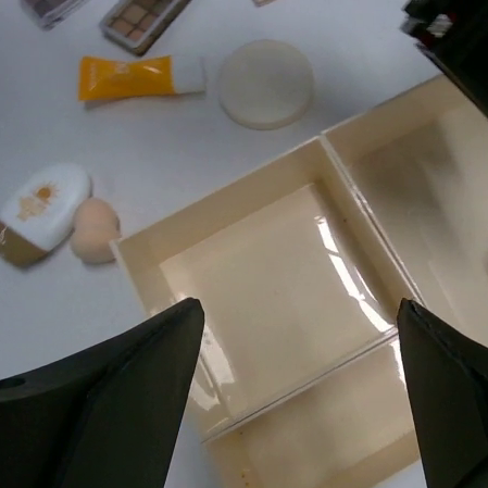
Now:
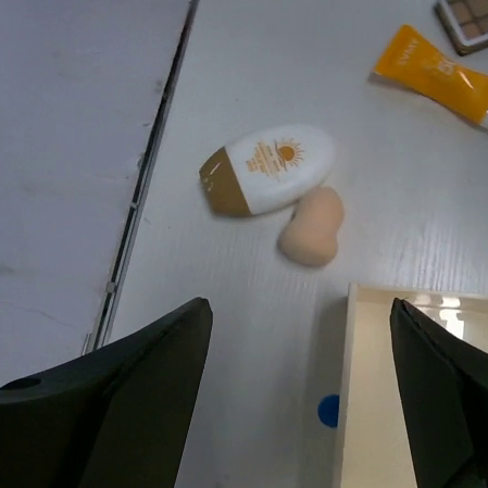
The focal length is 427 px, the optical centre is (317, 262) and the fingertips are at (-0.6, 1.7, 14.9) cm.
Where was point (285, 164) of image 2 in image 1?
[47, 201]
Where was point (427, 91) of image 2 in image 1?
[130, 93]
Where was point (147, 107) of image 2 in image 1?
out of view
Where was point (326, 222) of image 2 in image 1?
[101, 220]
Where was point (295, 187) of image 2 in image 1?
[66, 212]
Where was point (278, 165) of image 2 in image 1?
[43, 204]
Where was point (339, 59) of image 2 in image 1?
[54, 106]
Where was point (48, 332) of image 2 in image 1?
out of view
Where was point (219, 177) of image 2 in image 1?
[8, 241]
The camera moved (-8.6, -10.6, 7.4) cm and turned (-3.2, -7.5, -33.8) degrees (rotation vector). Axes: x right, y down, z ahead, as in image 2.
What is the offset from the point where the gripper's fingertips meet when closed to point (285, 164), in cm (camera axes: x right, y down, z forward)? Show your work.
In image 1: (47, 201)
Lens distortion: small
Corrected for the turn = (47, 201) rotated by (3.2, 7.5, 33.8) degrees = (193, 63)
Parallax in y = 63 − 164 = -101 px
Pixels from centre = 63 − 262 = -199 px
Depth = (focal length × move down − pixels from centre × move ahead) / parallax = (427 × (-10.6) − (-199) × 7.4) / (-101) = (-4526.2 − (-1472.6)) / (-101) = -3053.6 / (-101) = 30.2 cm
Right of the camera = (x − centre x) × depth / focal length = (285 − 317) × 30.2 / 427 = -2.3 cm
Down from the camera = (y − centre y) × depth / focal length = (164 − 262) × 30.2 / 427 = -6.9 cm
From the fingertips = (right, down, depth) − fingertips = (-2.3, -6.9, 30.2) − (-0.6, 1.7, 14.9) = (-1.7, -8.6, 15.3) cm
If I closed now, would that point be between the fingertips? no
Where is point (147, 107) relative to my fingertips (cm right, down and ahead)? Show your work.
In image 1: out of view, so can't triangulate
Estimated depth ≈ 33.1 cm
Right of the camera ≈ -13.3 cm
Down from the camera ≈ -12.2 cm
From the fingertips = (right, down, depth) − fingertips = (-13.3, -12.2, 33.1) − (-0.6, 1.7, 14.9) = (-12.7, -13.9, 18.2) cm
If I closed now, would that point be between the fingertips? no
